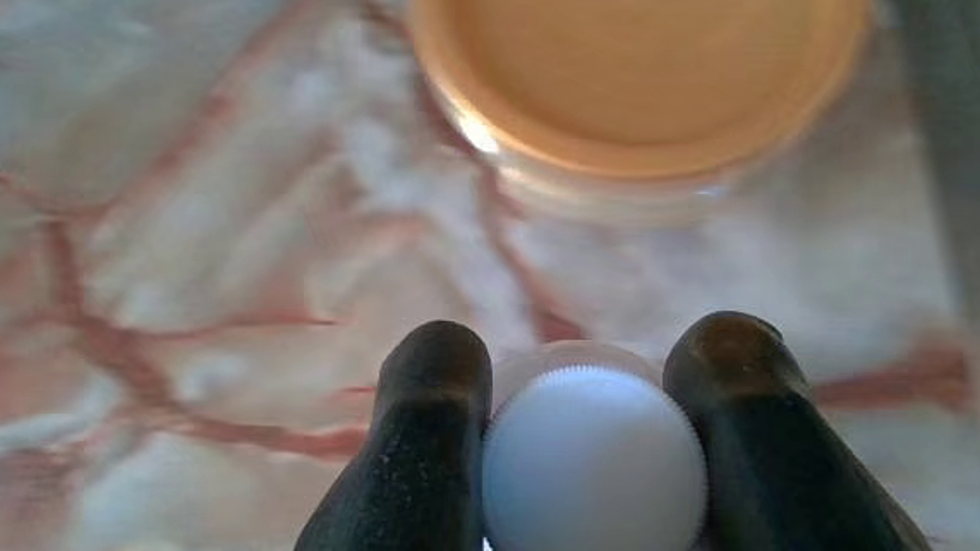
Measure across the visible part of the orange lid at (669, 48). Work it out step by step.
True size ≈ 11.9 cm
Endpoints: (417, 48), (857, 48)
Size in pixels = 857 − 417 = 440 px
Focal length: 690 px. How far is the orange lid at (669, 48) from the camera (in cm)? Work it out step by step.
Depth = focal length × true size ÷ size in pixels = 690 × 11.9 ÷ 440 = 18.7 cm
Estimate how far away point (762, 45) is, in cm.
19.4
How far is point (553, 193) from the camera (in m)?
0.195
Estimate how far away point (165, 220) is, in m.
0.244
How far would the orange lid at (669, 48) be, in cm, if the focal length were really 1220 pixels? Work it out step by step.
Depth = focal length × true size ÷ size in pixels = 1220 × 11.9 ÷ 440 = 33.0 cm
